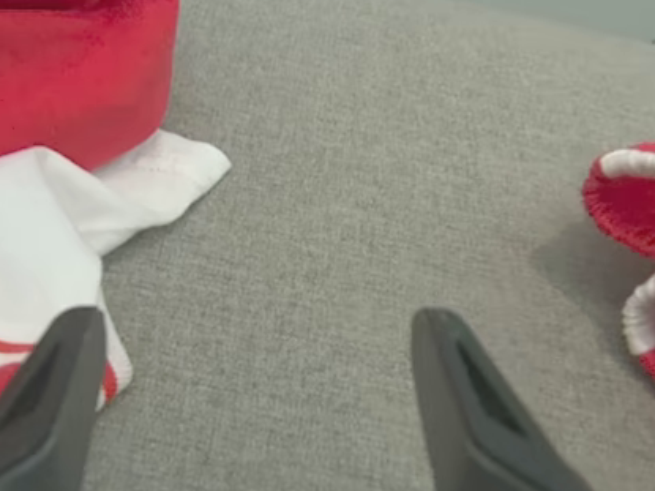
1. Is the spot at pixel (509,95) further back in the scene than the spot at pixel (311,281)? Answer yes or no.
Yes
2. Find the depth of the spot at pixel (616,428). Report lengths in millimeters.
About 180 mm
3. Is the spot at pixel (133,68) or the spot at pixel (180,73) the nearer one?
The spot at pixel (133,68)
